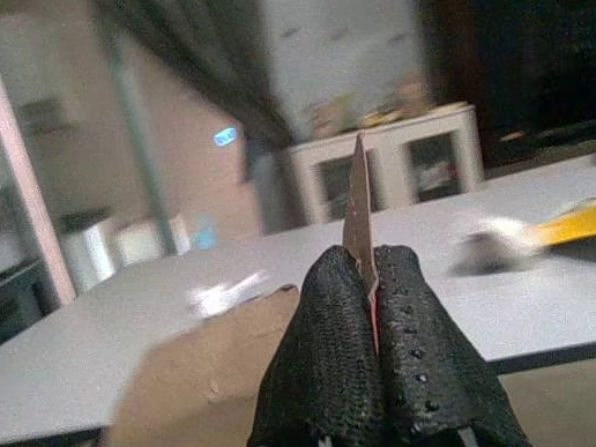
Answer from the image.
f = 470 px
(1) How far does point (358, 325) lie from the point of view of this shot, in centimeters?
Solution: 6.6 centimeters
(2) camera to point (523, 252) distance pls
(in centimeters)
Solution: 48.6 centimeters
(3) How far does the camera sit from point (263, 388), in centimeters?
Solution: 6.3 centimeters
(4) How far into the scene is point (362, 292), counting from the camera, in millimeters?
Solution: 76 millimeters
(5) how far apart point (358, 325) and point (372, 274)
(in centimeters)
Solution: 1.4 centimeters
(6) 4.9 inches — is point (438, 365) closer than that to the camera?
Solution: yes
